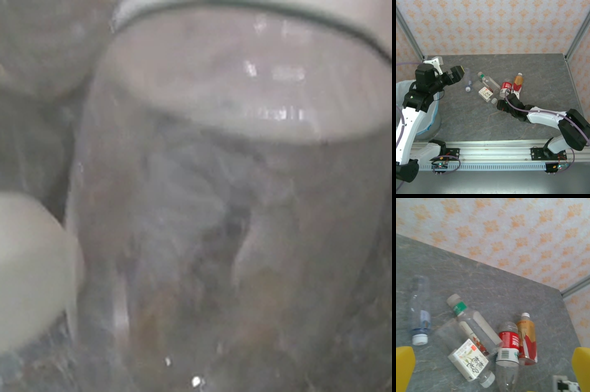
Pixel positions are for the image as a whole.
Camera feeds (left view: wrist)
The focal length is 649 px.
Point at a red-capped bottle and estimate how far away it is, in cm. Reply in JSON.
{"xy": [227, 209], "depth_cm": 11.3}
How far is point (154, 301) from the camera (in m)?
0.12
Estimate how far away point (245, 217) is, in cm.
11.2
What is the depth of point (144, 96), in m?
0.12
